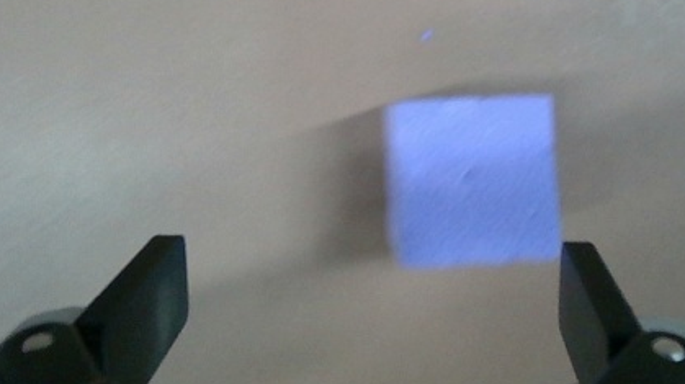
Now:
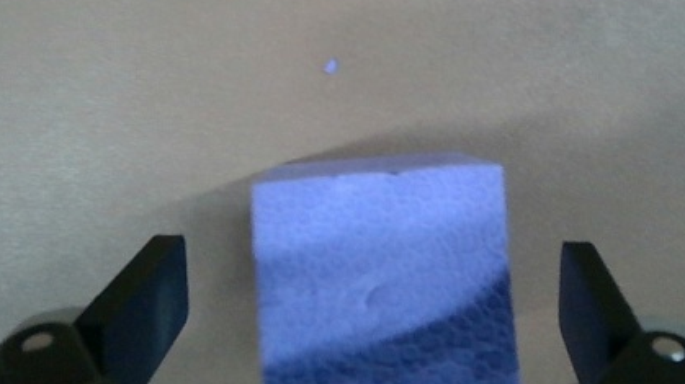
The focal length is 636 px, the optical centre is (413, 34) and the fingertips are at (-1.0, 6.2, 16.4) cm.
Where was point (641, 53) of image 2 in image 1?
[650, 31]
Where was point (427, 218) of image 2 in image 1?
[488, 157]
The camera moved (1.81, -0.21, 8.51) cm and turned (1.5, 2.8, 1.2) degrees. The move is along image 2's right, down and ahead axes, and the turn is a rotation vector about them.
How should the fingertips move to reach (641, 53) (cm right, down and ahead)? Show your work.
Same point in image 1: (650, 31)
Lens distortion: small
With the camera's turn undone = (650, 31) rotated by (-1.5, -2.8, -1.2) degrees = (615, 43)
Shift in x = 615 - 641 = -26 px
Pixels from centre = 615 - 413 = 202 px
Depth = (focal length * move right - pixels from centre * move ahead) / shift = (636 * 1.81 - 202 * 8.51) / (-26) = (1151.16 - 1719.02) / (-26) = -567.86 / (-26) = 21.8 cm
Right of the camera = (x - centre x) * depth / focal length = (641 - 413) * 21.8 / 636 = 7.8 cm
Down from the camera = (y - centre y) * depth / focal length = (53 - 34) * 21.8 / 636 = 0.7 cm
Offset = (right, down, depth) - fingertips = (7.8, 0.7, 21.8) - (-1.0, 6.2, 16.4) = (8.8, -5.5, 5.4) cm
Between the fingers? no
